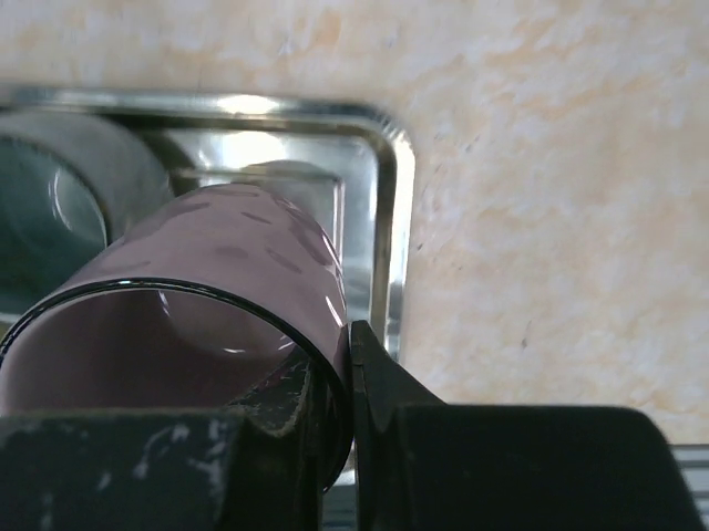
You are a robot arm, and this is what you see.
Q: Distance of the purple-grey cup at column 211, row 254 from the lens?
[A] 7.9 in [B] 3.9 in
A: B
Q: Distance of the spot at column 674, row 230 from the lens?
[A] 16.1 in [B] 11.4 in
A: B
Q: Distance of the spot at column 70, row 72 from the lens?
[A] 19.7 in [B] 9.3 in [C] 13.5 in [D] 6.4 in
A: B
